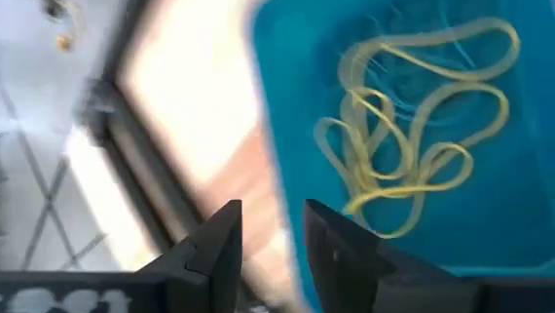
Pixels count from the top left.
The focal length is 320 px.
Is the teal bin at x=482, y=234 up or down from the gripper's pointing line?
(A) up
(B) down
B
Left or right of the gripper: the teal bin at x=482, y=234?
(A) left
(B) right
B
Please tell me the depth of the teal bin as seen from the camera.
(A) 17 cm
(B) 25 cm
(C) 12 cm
A
